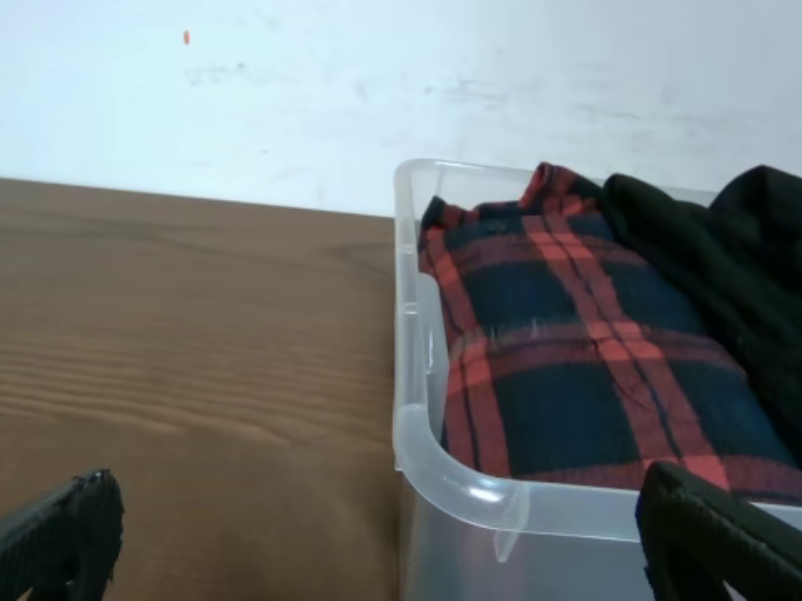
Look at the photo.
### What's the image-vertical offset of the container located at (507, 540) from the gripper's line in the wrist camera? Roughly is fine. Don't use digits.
Down by two inches.

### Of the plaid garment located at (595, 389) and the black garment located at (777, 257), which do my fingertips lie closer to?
The plaid garment.

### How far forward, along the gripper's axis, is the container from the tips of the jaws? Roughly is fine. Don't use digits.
One inch.

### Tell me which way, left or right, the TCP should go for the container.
Right.

